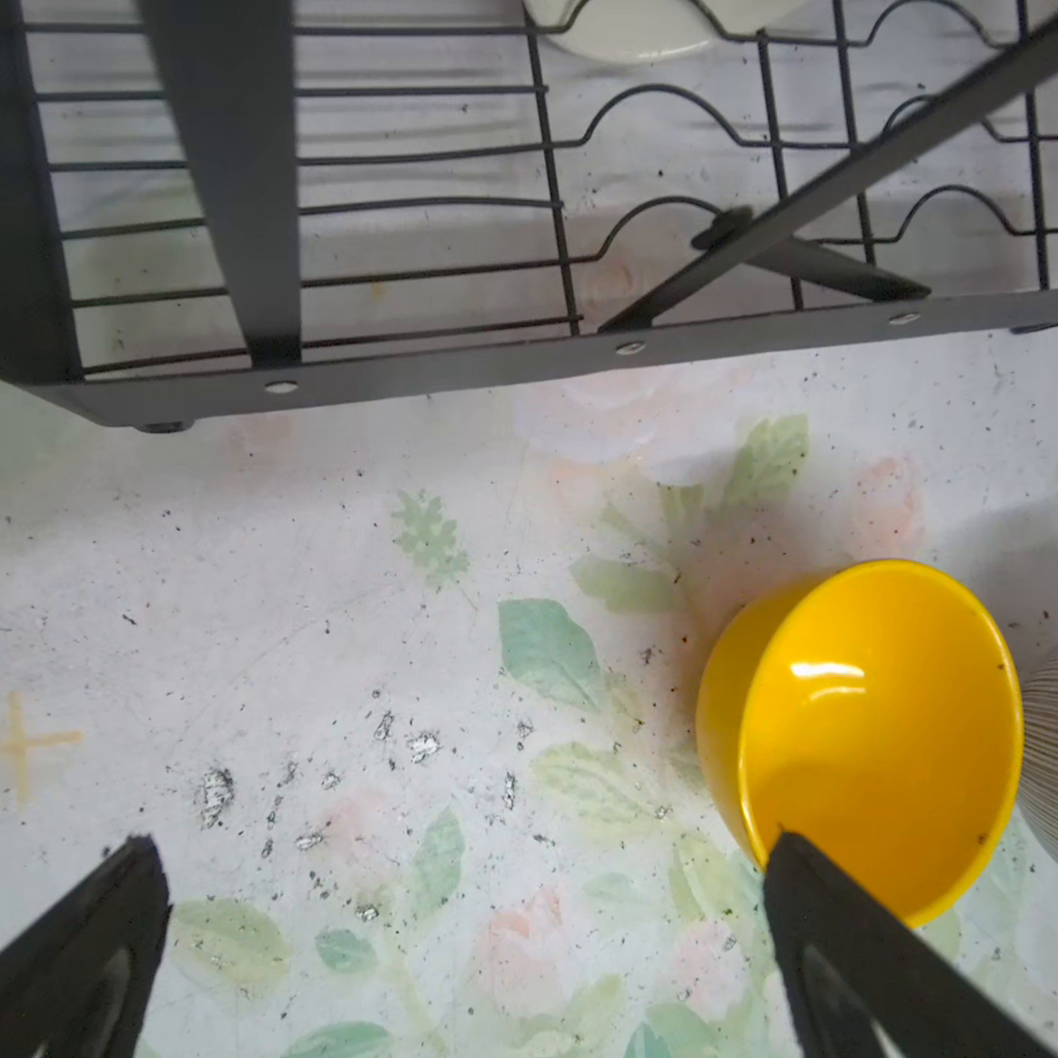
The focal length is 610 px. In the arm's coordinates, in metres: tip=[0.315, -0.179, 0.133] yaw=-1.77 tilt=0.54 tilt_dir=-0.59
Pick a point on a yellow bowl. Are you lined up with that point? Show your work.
Yellow bowl: at (857, 699)
Where the gripper would land: (383, 693)
Gap right in the image: about 0.181 m
Gap up in the image: about -0.007 m
Image right, in the arm's axes = (cos(yaw), sin(yaw)) = (cos(-1.77), sin(-1.77)) = (-0.198, -0.980)
Image up, in the arm's axes = (-sin(yaw), cos(yaw)) = (0.980, -0.198)
Move = gap right * image right + gap up * image up = 0.181 * (-0.198, -0.980) + (-0.007) * (0.980, -0.198) = (-0.043, -0.176) m
Target = tip + move = (0.315, -0.179) + (-0.043, -0.176) = (0.272, -0.355) m
Distance to move = sqrt((-0.043)^2 + (-0.176)^2) = 0.181 m
Lined up (within 0.02 m)? 0.181 >= 0.02, so no
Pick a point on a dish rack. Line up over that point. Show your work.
Dish rack: at (390, 202)
Where the gripper would land: (383, 693)
Gap right in the image: about 0.002 m
Gap up in the image: about 0.157 m
Image right, in the arm's axes = (cos(yaw), sin(yaw)) = (cos(-1.77), sin(-1.77)) = (-0.198, -0.980)
Image up, in the arm's axes = (-sin(yaw), cos(yaw)) = (0.980, -0.198)
Move = gap right * image right + gap up * image up = 0.002 * (-0.198, -0.980) + 0.157 * (0.980, -0.198) = (0.153, -0.033) m
Target = tip + move = (0.315, -0.179) + (0.153, -0.033) = (0.468, -0.212) m
Distance to move = sqrt(0.153^2 + (-0.033)^2) = 0.157 m
Already lined up (within 0.02 m)? 0.157 >= 0.02, so no
